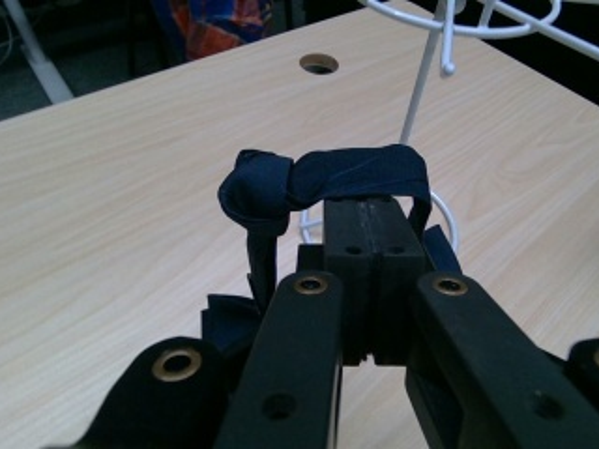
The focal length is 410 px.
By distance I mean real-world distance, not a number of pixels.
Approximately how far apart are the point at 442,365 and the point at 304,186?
0.204 feet

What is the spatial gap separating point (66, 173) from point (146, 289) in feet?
0.500

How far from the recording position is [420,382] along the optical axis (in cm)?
7.9

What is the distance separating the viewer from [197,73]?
49.1 cm

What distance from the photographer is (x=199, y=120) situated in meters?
0.438

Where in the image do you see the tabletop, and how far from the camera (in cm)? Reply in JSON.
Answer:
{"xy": [73, 204], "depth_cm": 36.0}

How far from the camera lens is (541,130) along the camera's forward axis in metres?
0.459

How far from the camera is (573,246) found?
353mm

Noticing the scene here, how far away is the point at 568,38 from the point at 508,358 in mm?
147

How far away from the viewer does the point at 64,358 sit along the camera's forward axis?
0.278 metres

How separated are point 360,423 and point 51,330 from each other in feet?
0.715

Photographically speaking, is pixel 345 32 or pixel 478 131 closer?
pixel 478 131

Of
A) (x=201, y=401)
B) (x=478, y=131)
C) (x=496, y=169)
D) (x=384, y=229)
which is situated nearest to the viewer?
(x=201, y=401)

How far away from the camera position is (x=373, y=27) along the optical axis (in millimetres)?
593

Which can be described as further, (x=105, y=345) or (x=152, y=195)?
(x=152, y=195)

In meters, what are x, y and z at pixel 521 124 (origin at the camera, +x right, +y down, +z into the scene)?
(0.263, -0.119, 0.462)

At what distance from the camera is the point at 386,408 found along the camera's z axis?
0.263 metres

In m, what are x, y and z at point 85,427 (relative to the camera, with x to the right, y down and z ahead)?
(-0.128, 0.122, 0.253)
